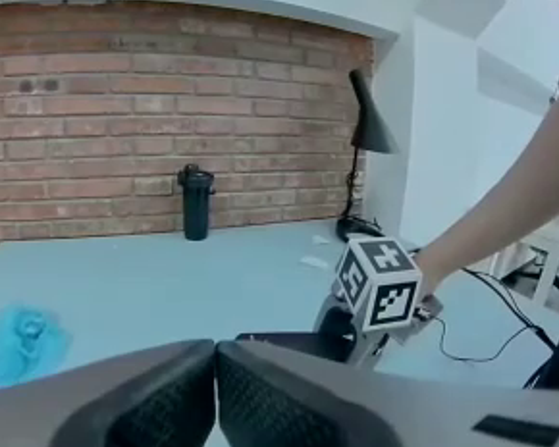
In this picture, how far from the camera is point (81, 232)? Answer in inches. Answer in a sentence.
In this image, the depth of point (81, 232) is roughly 27.8 inches.

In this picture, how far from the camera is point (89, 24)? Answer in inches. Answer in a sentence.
In this image, the depth of point (89, 24) is roughly 21.3 inches.

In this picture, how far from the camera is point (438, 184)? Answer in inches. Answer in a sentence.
In this image, the depth of point (438, 184) is roughly 41.5 inches.

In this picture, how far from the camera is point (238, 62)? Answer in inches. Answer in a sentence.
In this image, the depth of point (238, 62) is roughly 30.4 inches.

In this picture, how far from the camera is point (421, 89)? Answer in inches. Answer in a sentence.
In this image, the depth of point (421, 89) is roughly 35.2 inches.

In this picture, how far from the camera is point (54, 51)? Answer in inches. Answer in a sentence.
In this image, the depth of point (54, 51) is roughly 20.6 inches.

